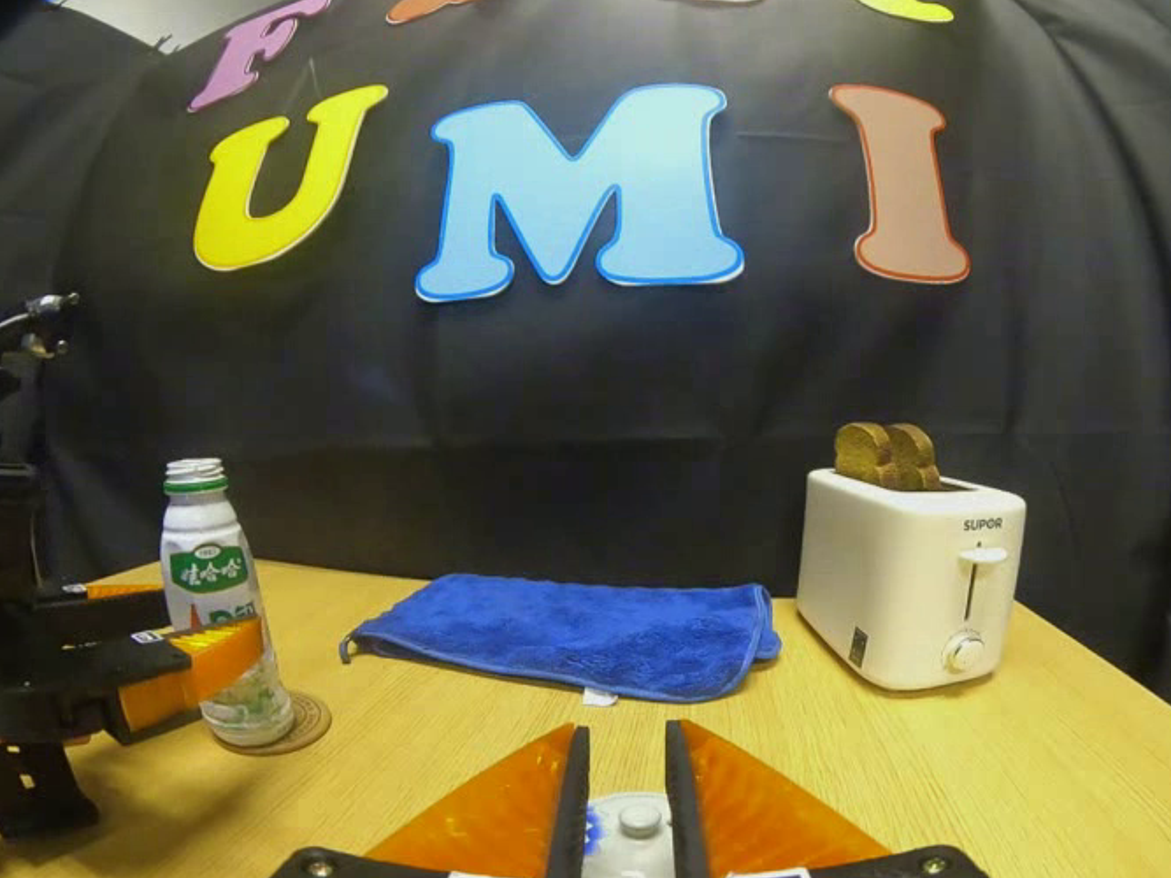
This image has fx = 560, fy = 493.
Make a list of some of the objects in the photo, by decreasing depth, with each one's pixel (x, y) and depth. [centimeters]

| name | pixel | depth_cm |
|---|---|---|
| yellow letter U | [227, 236] | 57.1 |
| blue letter M | [650, 151] | 54.0 |
| blue towel | [668, 645] | 42.5 |
| white toaster | [913, 590] | 35.2 |
| small white bottle | [208, 571] | 25.8 |

